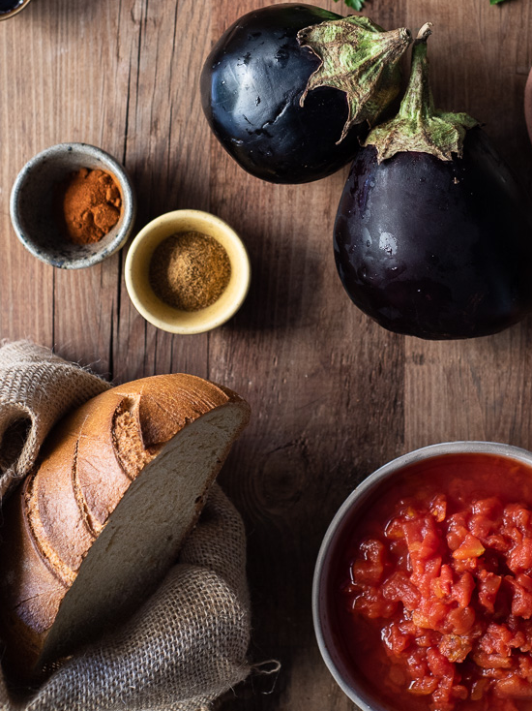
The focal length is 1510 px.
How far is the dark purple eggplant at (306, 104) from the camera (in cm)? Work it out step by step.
Opposite edges: (201, 90), (400, 90)
Real span ~ 9.4 cm
Span in the image = 400 - 201 = 199 px
Depth = focal length * real span / span in the image = 1510 * 9.4 / 199 = 71.3 cm
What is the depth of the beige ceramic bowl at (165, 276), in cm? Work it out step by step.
Opposite edges: (124, 271), (250, 271)
Real span ~ 6.3 cm
Span in the image = 250 - 124 = 126 px
Depth = focal length * real span / span in the image = 1510 * 6.3 / 126 = 75.5 cm
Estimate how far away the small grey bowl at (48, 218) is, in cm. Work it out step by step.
Opposite edges: (9, 205), (135, 205)
Real span ~ 6.3 cm
Span in the image = 135 - 9 = 126 px
Depth = focal length * real span / span in the image = 1510 * 6.3 / 126 = 75.5 cm
